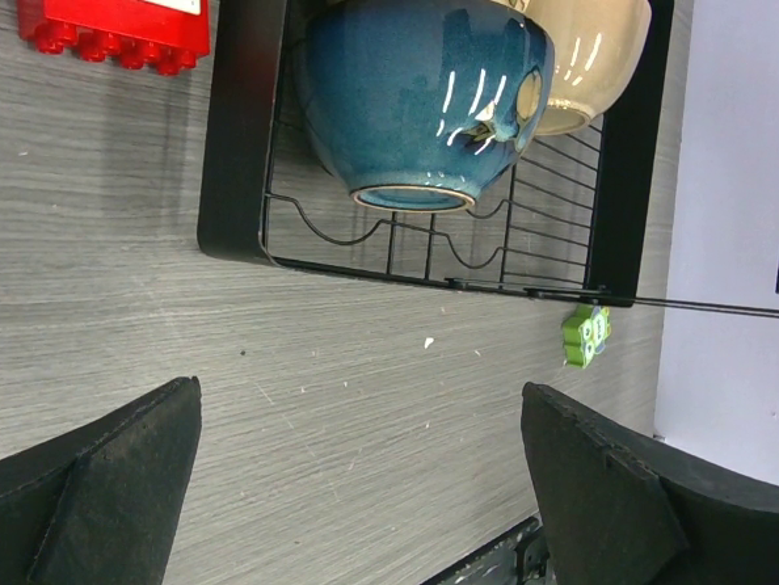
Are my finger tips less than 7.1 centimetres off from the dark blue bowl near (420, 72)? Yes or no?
No
